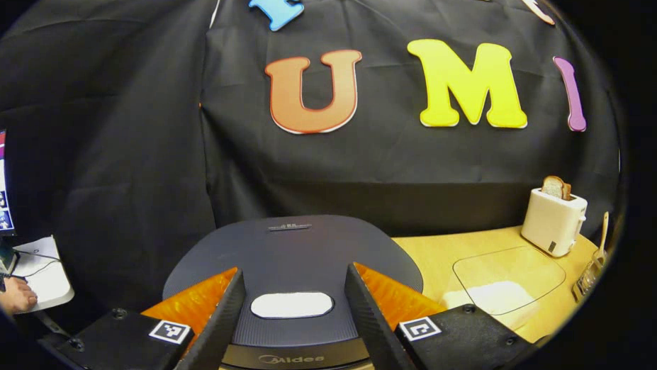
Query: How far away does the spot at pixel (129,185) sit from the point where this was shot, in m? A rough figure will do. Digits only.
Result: 0.51
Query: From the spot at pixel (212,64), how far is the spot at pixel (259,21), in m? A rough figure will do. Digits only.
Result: 0.28
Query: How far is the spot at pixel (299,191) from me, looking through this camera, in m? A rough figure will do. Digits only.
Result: 0.65
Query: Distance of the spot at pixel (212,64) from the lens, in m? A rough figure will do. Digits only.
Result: 0.66
